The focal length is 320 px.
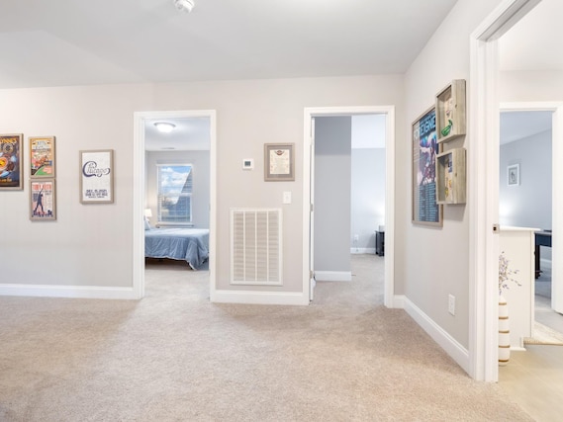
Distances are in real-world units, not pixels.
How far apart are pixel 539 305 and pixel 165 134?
20.1ft

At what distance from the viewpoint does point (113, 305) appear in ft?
10.1

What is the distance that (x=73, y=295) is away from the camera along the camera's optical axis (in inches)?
132

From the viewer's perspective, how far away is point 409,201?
9.85 ft

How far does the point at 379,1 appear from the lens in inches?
79.6

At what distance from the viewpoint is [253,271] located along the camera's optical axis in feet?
10.5

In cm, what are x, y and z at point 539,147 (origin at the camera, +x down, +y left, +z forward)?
(-114, -466, 577)

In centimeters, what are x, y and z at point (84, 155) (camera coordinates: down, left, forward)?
(-59, 211, 336)

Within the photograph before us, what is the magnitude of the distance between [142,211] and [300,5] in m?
2.48

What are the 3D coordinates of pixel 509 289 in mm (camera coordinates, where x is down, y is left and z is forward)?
(551, -1603, 2250)

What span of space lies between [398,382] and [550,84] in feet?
10.5

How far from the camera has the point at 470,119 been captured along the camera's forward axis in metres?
1.82

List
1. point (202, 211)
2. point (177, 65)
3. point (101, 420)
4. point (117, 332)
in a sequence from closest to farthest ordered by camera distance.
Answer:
point (101, 420), point (117, 332), point (177, 65), point (202, 211)

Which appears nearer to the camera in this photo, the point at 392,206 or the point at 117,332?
the point at 117,332

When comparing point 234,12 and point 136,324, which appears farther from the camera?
point 136,324

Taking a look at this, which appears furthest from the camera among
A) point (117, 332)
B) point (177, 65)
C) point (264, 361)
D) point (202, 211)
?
point (202, 211)

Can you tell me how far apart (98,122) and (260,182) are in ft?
6.15

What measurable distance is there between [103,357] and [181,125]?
4201 millimetres

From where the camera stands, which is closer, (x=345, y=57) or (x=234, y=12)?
(x=234, y=12)

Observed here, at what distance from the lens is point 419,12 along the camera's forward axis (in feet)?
6.98

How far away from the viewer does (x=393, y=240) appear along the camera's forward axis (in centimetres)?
314

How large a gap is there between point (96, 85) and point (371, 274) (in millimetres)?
4308

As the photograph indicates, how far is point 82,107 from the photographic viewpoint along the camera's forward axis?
337 centimetres
